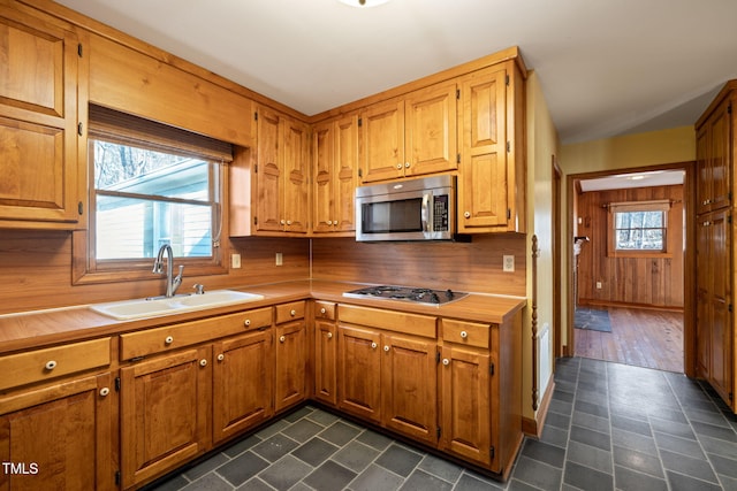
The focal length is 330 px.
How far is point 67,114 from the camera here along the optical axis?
1646 millimetres

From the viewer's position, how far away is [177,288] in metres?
2.28

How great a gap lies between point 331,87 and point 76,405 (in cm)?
235

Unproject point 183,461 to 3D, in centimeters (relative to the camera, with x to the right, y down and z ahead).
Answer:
(-99, 117, 179)

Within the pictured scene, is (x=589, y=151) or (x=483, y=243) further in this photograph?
(x=589, y=151)

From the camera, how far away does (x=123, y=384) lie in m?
1.56

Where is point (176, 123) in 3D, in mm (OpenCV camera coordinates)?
(-1206, -768, 2096)

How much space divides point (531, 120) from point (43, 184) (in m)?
2.76

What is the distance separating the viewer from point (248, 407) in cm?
211

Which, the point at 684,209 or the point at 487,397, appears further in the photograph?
the point at 684,209

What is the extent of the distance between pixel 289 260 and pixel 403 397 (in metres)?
1.70

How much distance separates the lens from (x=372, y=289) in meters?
2.61

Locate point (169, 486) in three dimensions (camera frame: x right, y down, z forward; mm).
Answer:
(-1019, 1241, 1710)

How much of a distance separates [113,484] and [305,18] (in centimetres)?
243

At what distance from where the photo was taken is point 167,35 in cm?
186

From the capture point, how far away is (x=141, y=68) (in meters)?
1.92

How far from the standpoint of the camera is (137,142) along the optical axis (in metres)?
2.12

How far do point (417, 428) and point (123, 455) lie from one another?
151 centimetres

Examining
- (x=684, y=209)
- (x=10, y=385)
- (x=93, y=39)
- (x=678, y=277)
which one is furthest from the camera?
(x=678, y=277)

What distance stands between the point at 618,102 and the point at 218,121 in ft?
10.2

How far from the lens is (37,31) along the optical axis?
1560mm

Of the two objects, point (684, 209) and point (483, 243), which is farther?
point (684, 209)

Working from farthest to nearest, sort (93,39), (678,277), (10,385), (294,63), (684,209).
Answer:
(678,277) → (684,209) → (294,63) → (93,39) → (10,385)
